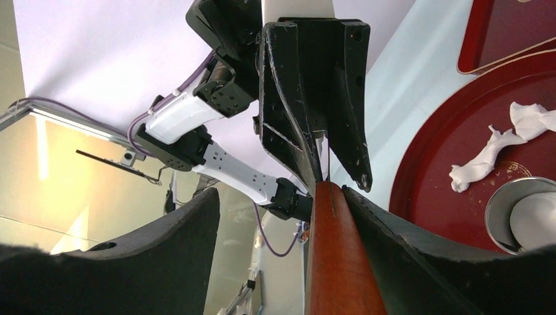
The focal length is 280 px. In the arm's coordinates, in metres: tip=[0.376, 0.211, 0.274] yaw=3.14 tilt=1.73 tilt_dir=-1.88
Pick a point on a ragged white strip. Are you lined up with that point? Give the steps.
Ragged white strip: pixel (534, 121)
Spot straight below the gripper: right of the picture
Error right in the picture ≈ 0.099 m (measured in the arm's xy plane; from this camera angle, the point appears left of the landing spot)
Error up in the picture ≈ 0.148 m
Picture right, in the arm's axes = (cos(yaw), sin(yaw)) = (cos(3.14), sin(3.14)) = (-1.000, 0.002)
Picture up, in the arm's axes = (-sin(yaw), cos(yaw)) = (-0.002, -1.000)
Move = error right * picture right + error up * picture up = 0.099 * (-1.000, 0.002) + 0.148 * (-0.002, -1.000) = (-0.099, -0.148) m
New position = tip + move = (0.376, 0.211) + (-0.099, -0.148) = (0.277, 0.063) m
Length of the move = sqrt((-0.099)^2 + (-0.148)^2) = 0.178 m
Lined up (within 0.02 m)? 0.178 >= 0.02, so no
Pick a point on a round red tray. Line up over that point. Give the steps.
Round red tray: pixel (450, 139)
Spot straight below the gripper: right of the picture
Error right in the picture ≈ 0.031 m (measured in the arm's xy plane; from this camera angle, the point appears left of the landing spot)
Error up in the picture ≈ 0.236 m
Picture right, in the arm's axes = (cos(yaw), sin(yaw)) = (cos(3.14), sin(3.14)) = (-1.000, 0.002)
Picture up, in the arm's axes = (-sin(yaw), cos(yaw)) = (-0.002, -1.000)
Move = error right * picture right + error up * picture up = 0.031 * (-1.000, 0.002) + 0.236 * (-0.002, -1.000) = (-0.031, -0.236) m
New position = tip + move = (0.376, 0.211) + (-0.031, -0.236) = (0.345, -0.025) m
Length of the move = sqrt((-0.031)^2 + (-0.236)^2) = 0.238 m
Lined up before moving (within 0.02 m)? 0.238 >= 0.02, so no
